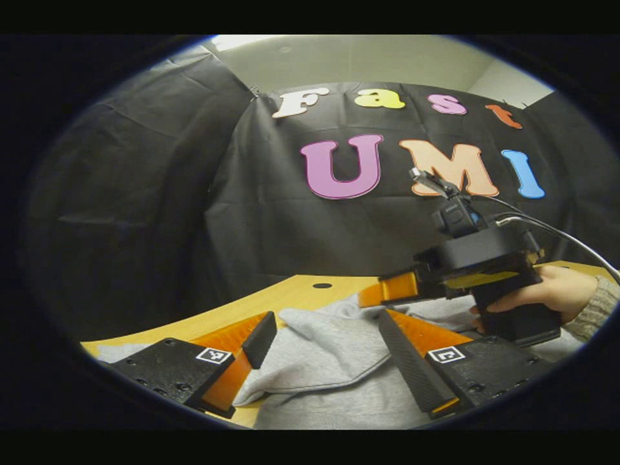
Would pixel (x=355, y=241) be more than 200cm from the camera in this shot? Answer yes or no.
no

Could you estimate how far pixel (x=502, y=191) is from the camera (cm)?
about 50.8cm

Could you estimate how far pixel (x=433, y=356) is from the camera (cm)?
about 6.2cm

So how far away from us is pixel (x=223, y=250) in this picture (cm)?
about 75.4cm

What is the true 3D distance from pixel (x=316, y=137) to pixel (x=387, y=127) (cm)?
about 28.4cm

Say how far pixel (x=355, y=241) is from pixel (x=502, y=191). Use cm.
about 63.1cm

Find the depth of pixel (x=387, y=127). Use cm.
about 67.5cm

